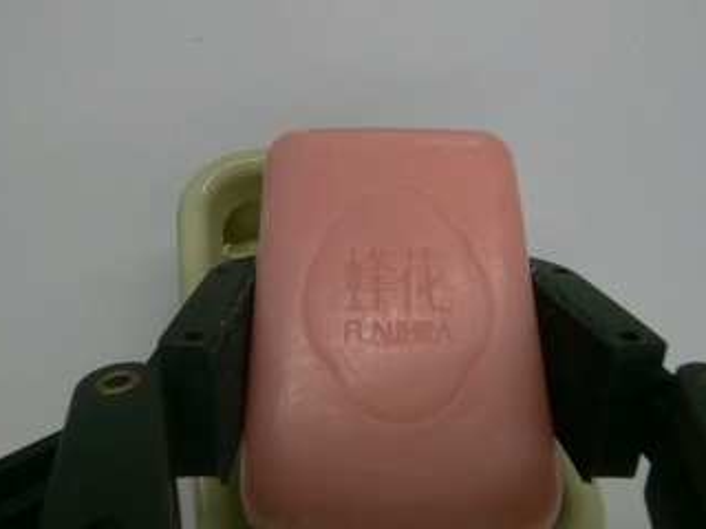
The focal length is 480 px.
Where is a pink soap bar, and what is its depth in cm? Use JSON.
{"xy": [398, 430], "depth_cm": 6.7}
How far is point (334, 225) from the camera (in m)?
0.077
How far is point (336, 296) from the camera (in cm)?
7.3
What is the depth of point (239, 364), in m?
0.075
